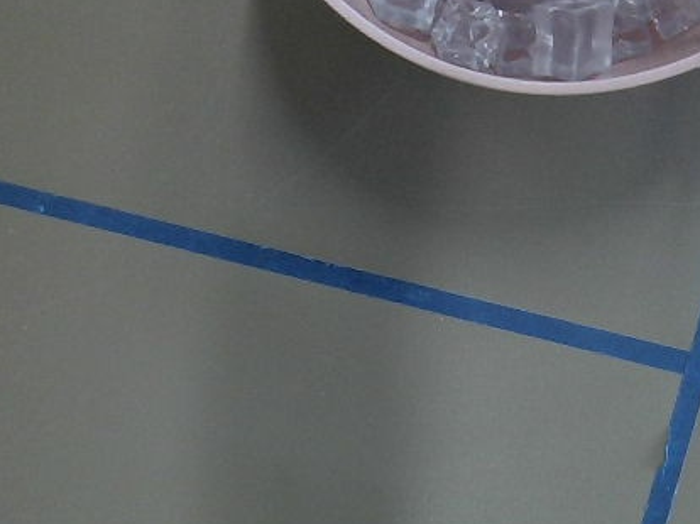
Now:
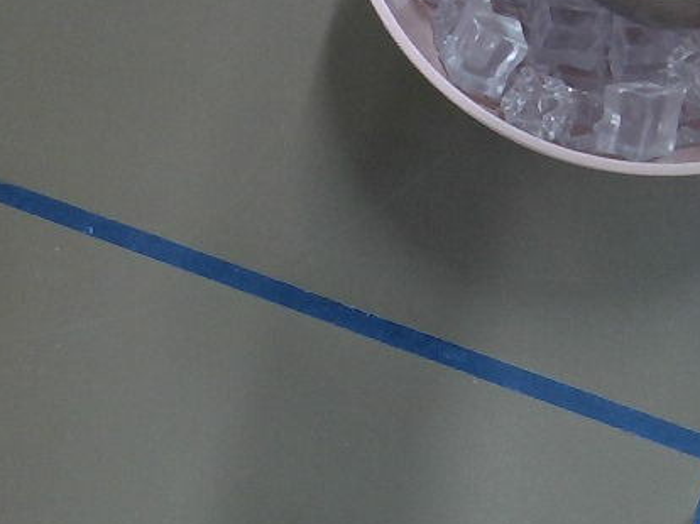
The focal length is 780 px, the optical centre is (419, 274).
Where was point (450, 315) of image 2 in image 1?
[410, 256]
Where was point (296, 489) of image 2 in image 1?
[277, 442]
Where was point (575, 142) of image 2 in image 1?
[511, 68]
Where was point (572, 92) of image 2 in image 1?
[502, 15]
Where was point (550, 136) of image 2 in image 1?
[485, 64]
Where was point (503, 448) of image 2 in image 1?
[475, 382]
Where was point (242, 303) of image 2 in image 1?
[201, 266]
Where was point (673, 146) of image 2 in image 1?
[610, 60]
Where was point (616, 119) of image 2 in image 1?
[549, 39]
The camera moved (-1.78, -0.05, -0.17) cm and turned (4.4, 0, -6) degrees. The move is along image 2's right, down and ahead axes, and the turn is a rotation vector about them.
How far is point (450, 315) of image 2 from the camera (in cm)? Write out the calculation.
Same point in image 1: (410, 256)
Lens distortion: small
With the camera's turn undone = (410, 256) rotated by (-4.4, 0, 6) degrees = (409, 315)
Parallax in x = 409 − 450 = -41 px
Pixels from centre = 409 − 419 = -10 px
Depth = (focal length × move right − pixels from centre × move ahead) / parallax = (780 × (-1.78) − (-10) × (-0.17)) / (-41) = (-1388.4 − 1.7) / (-41) = -1390.1 / (-41) = 33.9 cm
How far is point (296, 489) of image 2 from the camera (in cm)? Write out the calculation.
Same point in image 1: (277, 442)
Lens distortion: small
With the camera's turn undone = (277, 442) rotated by (-4.4, 0, 6) degrees = (254, 490)
Parallax in x = 254 − 296 = -42 px
Pixels from centre = 254 − 419 = -165 px
Depth = (focal length × move right − pixels from centre × move ahead) / parallax = (780 × (-1.78) − (-165) × (-0.17)) / (-42) = (-1388.4 − 28.05) / (-42) = -1416.45 / (-42) = 33.7 cm
